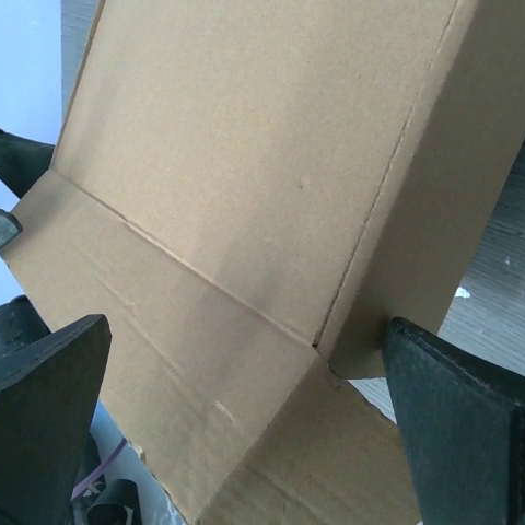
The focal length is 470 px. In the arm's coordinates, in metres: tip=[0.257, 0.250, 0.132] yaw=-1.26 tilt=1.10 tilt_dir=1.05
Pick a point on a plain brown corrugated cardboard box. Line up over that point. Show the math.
Plain brown corrugated cardboard box: pixel (255, 210)
Going straight down, the gripper lands at: (241, 325)
Error right in the picture ~ -0.005 m (as if seen from straight overhead; perspective puts the point's pixel right of the landing spot)
Error up in the picture ~ 0.035 m
Picture right, in the arm's axes = (cos(yaw), sin(yaw)) = (cos(-1.26), sin(-1.26)) = (0.306, -0.952)
Picture up, in the arm's axes = (-sin(yaw), cos(yaw)) = (0.952, 0.306)
Move = error right * picture right + error up * picture up = -0.005 * (0.306, -0.952) + 0.035 * (0.952, 0.306) = (0.032, 0.015) m
New position = tip + move = (0.257, 0.250) + (0.032, 0.015) = (0.289, 0.265) m
Distance to move = sqrt(0.032**2 + 0.015**2) = 0.035 m
Lined up already (within 0.02 m)? 0.035 >= 0.02, so no
